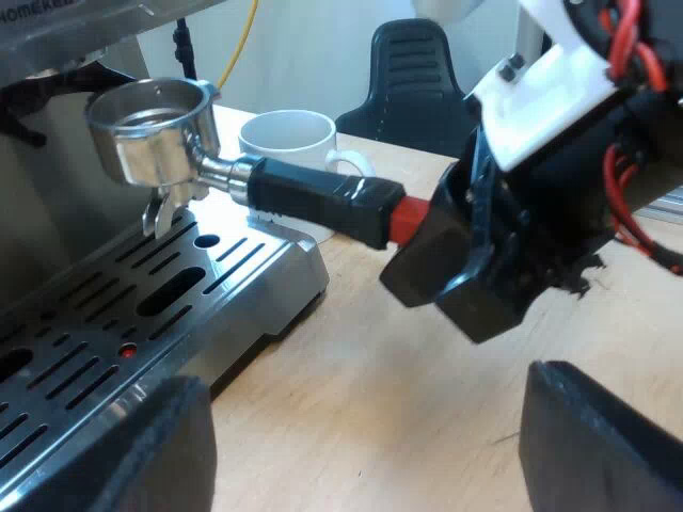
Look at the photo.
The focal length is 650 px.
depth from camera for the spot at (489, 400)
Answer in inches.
16

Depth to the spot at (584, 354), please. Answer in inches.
18

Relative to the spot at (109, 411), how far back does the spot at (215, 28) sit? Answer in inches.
52

